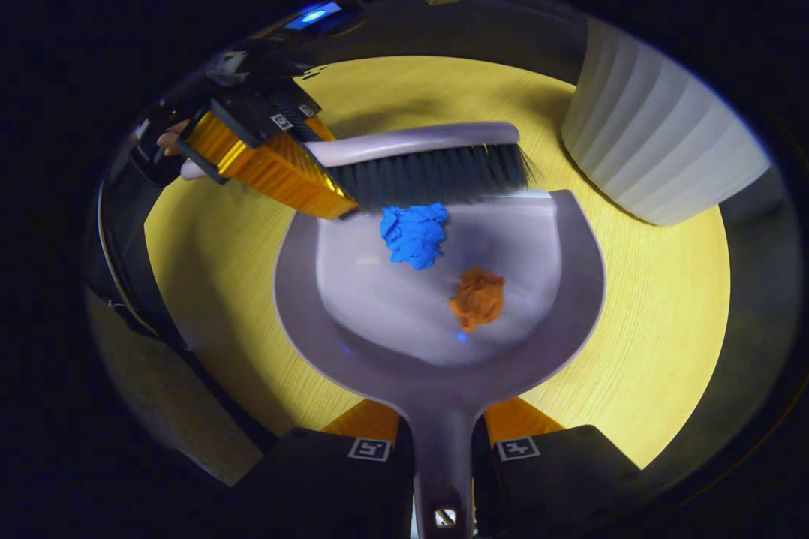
> For a 7 centimeters opening, is the smaller orange scrap at x=476, y=299 narrow enough?
Yep.
> how far away is the smaller orange scrap at x=476, y=299 from the camera in this shot
Give it in centimetres. Number only.
15.4
> What's the distance between the lilac dustpan at x=409, y=375 and the blue crumpled scrap at x=414, y=234 in centimetres? Number only.
10.5
